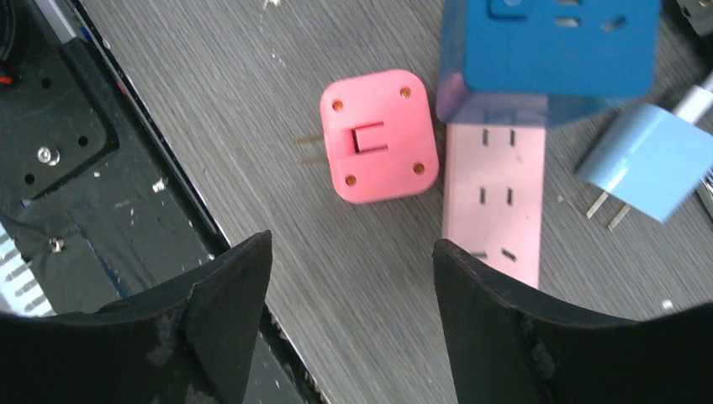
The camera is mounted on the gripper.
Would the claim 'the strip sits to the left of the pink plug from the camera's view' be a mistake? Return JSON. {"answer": "yes"}
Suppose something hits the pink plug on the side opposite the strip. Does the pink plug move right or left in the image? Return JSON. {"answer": "right"}
